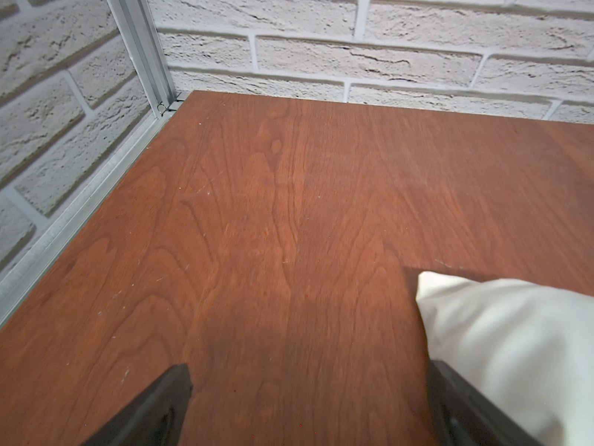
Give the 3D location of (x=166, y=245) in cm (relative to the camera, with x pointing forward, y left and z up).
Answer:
(21.7, 11.0, -1.9)

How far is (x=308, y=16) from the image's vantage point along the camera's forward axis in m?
0.330

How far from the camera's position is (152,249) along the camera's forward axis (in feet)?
0.704

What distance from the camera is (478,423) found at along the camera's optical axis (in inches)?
2.43

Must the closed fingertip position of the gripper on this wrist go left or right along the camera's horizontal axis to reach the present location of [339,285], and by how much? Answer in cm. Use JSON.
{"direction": "right", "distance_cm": 2.8}

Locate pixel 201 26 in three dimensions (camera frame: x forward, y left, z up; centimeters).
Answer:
(35.7, 12.9, 25.0)

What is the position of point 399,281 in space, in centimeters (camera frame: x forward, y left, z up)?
(19.2, -8.1, -4.4)

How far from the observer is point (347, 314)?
0.176 meters

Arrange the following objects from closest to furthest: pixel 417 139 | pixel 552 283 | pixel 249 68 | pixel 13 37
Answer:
pixel 552 283, pixel 13 37, pixel 417 139, pixel 249 68

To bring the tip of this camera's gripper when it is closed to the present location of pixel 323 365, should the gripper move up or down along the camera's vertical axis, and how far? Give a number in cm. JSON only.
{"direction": "down", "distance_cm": 3.2}

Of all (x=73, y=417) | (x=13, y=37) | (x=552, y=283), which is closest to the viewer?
(x=73, y=417)

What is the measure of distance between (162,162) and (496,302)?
32.4cm

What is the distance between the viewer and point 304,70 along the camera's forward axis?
37.6 cm

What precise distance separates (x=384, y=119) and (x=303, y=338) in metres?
0.303

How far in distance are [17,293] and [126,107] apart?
0.797ft

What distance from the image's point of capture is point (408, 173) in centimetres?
27.6

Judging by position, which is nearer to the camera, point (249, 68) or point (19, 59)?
point (19, 59)

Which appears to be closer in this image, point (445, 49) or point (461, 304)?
point (461, 304)

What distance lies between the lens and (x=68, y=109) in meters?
0.278

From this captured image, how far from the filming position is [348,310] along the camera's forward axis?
0.585ft

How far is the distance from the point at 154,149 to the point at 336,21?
27.4 cm

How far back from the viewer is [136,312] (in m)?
0.181

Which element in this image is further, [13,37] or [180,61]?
[180,61]

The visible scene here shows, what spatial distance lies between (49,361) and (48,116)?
0.221 meters

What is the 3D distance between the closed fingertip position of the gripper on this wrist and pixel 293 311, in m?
0.086

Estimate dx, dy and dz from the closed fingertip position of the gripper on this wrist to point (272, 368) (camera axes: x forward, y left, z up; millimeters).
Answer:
(62, 20, -33)

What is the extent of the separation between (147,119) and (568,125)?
0.614 meters
